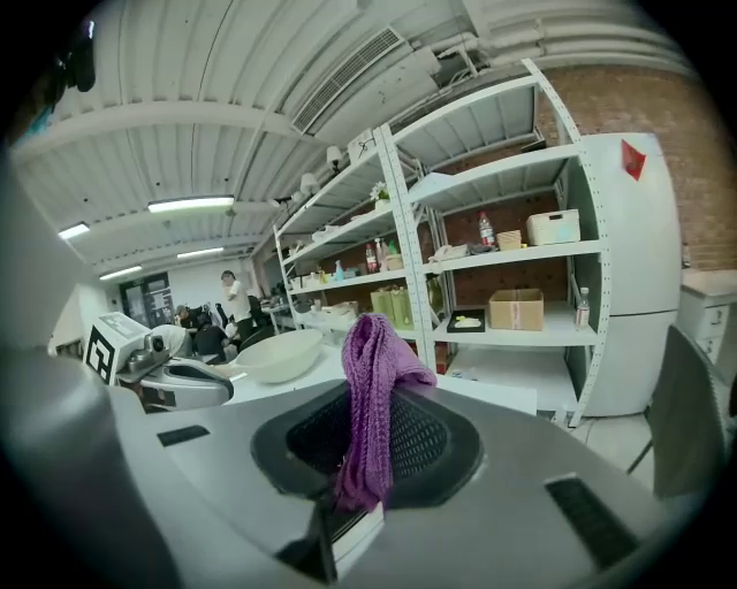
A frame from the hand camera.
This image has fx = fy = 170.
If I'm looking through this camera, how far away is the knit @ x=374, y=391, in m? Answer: 0.087 metres
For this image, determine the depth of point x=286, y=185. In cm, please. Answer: 267.1 centimetres
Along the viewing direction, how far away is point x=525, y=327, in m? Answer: 0.718 metres
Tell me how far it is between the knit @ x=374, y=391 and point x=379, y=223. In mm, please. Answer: 1420 millimetres
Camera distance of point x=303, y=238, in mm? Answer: 2526 millimetres
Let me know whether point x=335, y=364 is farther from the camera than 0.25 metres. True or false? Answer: true
